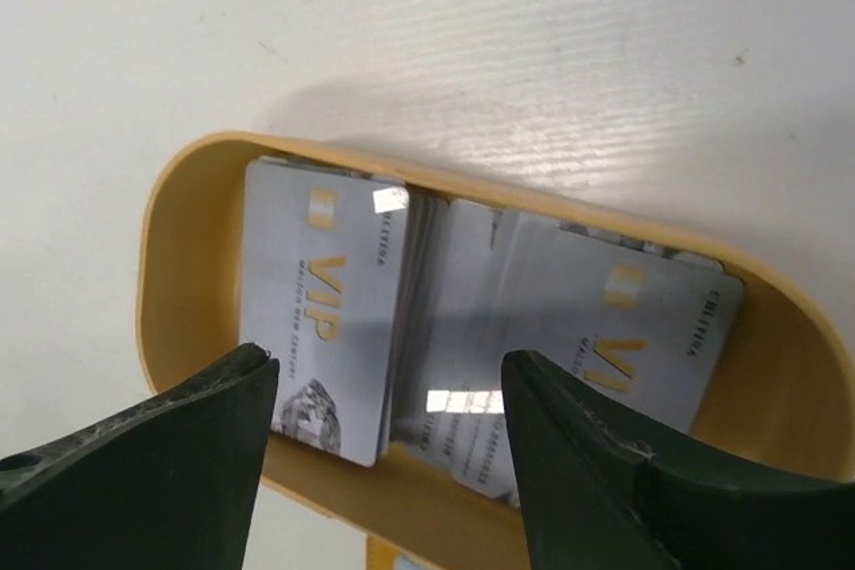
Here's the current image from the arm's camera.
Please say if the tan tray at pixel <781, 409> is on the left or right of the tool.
right
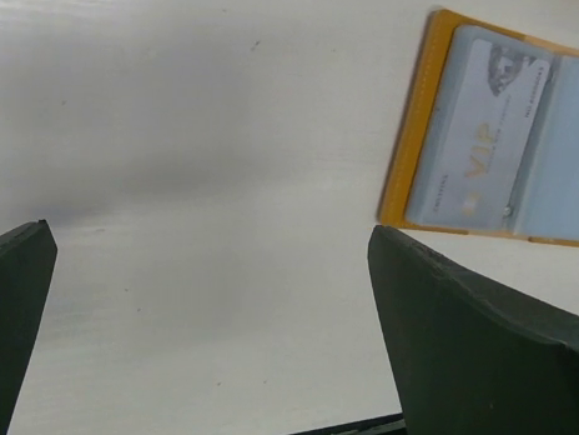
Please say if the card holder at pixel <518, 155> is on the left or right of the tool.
right
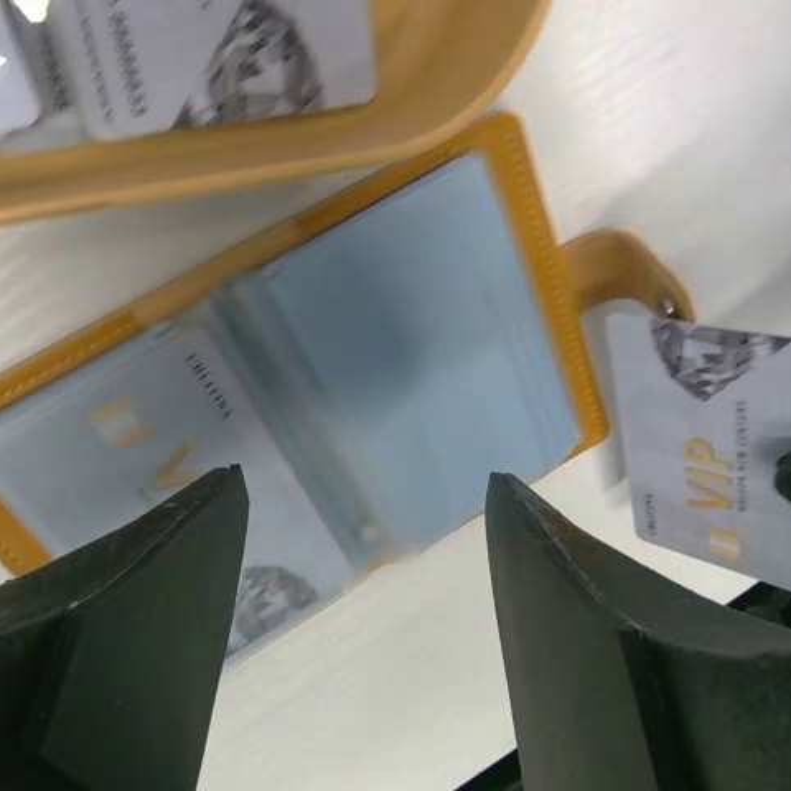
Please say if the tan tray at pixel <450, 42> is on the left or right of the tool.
right
